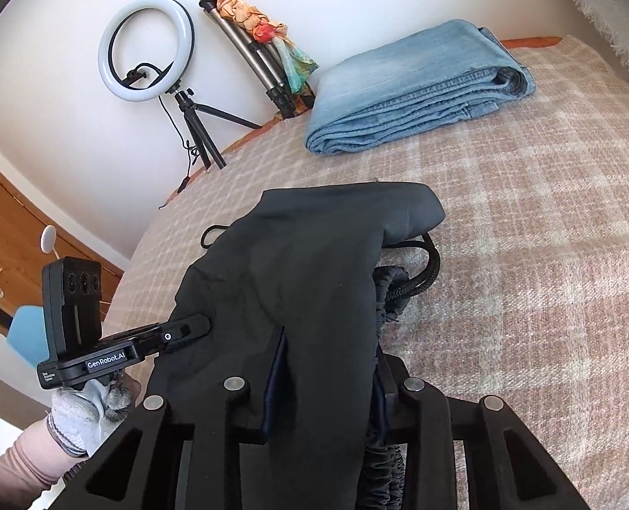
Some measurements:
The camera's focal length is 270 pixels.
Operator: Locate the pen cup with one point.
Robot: Not in this picture.
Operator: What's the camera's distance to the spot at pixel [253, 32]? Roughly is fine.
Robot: 32 centimeters.
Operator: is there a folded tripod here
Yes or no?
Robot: Yes.
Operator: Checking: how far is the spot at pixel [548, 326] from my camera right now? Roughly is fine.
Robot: 9 centimeters.
